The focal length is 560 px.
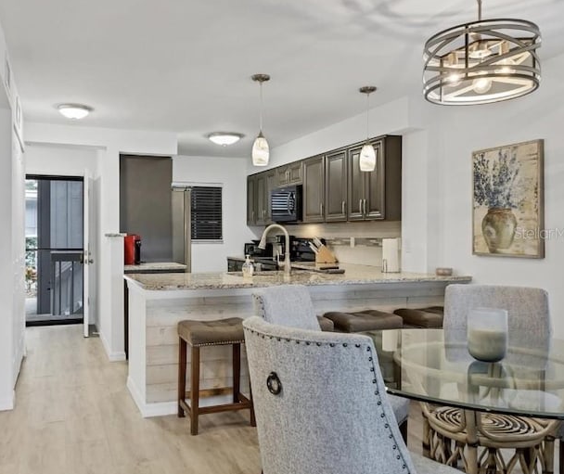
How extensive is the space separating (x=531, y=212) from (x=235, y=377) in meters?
2.35

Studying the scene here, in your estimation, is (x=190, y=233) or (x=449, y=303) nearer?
(x=449, y=303)

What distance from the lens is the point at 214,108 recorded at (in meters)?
5.20

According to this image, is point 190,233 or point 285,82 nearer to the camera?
point 285,82

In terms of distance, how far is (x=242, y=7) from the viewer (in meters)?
2.96

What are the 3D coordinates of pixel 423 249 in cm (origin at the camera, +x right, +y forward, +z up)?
(124, 489, -11)

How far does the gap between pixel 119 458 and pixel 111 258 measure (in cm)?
288

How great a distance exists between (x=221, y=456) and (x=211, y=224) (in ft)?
18.1

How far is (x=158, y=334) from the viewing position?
385 centimetres

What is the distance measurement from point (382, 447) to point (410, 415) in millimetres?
2654

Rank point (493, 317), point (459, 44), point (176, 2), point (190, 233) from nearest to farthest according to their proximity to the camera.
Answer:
point (493, 317)
point (176, 2)
point (459, 44)
point (190, 233)

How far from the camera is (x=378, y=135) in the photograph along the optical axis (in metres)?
5.20

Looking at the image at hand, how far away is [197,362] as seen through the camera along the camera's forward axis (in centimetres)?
347

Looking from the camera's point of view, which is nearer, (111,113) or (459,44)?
(459,44)

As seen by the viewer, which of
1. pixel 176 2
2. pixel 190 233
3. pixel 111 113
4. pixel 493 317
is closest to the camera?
pixel 493 317

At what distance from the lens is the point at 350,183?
5591 mm

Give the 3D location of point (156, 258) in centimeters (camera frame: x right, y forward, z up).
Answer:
(-150, 671, -25)

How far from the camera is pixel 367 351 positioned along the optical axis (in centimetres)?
134

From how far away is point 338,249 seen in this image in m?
6.79

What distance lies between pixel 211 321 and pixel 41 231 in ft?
15.8

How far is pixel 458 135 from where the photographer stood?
4.61m

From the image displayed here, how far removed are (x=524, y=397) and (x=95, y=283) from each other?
21.7 feet

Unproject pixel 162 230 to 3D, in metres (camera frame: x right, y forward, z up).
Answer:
(-1.42, 6.71, 0.08)
